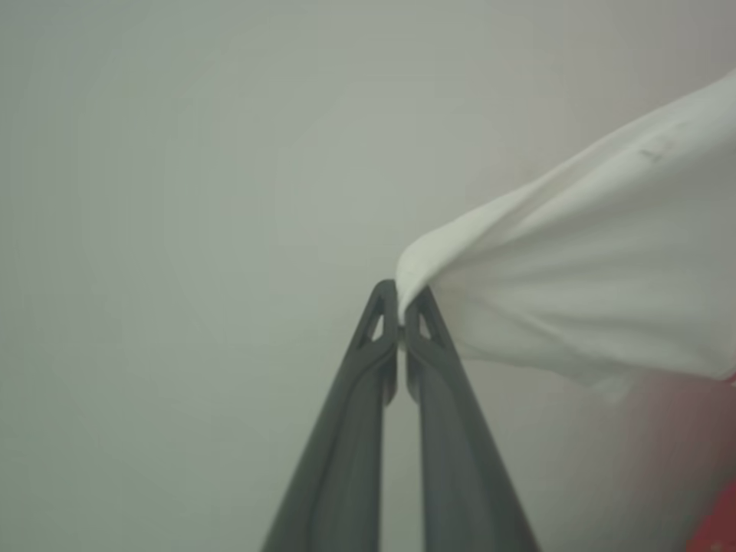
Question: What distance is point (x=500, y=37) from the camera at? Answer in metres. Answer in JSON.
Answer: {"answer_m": 0.199}

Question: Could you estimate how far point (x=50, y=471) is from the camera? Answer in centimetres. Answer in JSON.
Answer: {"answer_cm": 35.3}

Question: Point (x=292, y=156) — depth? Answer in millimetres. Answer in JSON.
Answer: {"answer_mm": 236}

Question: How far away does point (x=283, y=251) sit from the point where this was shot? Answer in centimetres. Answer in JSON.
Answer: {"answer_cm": 25.7}

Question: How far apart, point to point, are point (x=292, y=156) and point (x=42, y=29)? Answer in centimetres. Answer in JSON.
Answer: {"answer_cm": 21.4}

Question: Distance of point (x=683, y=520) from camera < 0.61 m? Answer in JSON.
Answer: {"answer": true}

